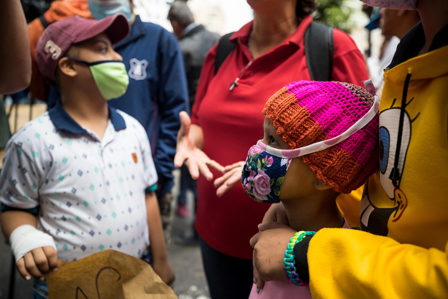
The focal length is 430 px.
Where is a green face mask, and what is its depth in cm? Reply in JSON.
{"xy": [108, 76], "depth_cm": 95.2}
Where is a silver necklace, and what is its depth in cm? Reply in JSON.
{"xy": [246, 66], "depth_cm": 93.7}
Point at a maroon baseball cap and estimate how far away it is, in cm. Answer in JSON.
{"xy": [75, 35], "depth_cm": 95.4}
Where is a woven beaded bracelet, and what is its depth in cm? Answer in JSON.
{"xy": [290, 257], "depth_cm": 59.7}
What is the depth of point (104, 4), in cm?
126.2
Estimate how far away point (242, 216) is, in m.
0.905
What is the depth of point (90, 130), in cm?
91.9
